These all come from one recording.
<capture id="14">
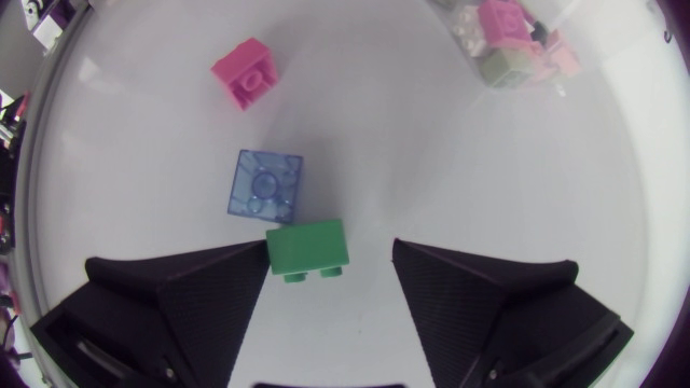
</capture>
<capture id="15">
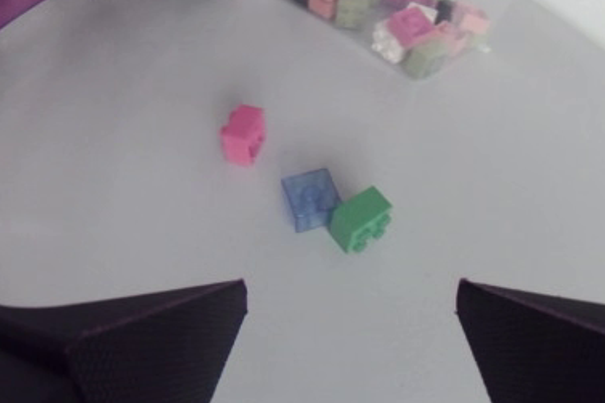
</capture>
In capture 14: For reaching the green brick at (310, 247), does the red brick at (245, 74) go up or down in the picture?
down
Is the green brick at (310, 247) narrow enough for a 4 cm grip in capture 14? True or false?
true
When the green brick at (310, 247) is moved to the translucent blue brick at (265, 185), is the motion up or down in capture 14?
up
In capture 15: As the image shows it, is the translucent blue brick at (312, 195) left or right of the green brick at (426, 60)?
left
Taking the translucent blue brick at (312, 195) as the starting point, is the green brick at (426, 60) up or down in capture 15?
up
